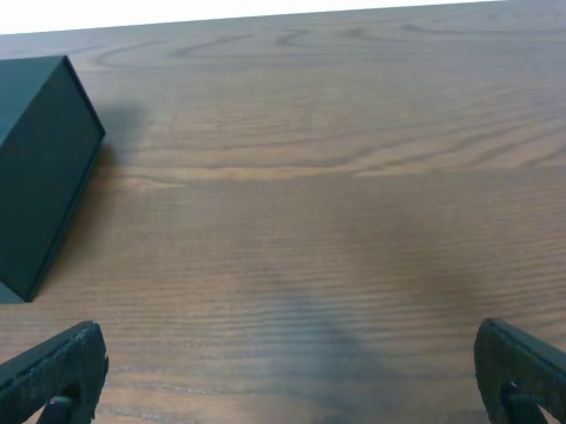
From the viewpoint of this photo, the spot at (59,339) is 8 cm away.
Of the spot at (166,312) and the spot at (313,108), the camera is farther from the spot at (313,108).
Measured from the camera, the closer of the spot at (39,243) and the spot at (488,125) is the spot at (39,243).
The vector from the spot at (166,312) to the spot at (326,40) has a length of 40 cm.
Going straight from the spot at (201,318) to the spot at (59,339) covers 17 cm.
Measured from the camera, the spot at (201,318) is 24 cm away.
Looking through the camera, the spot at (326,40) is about 49 cm away.
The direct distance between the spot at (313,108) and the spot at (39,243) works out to 27 cm.
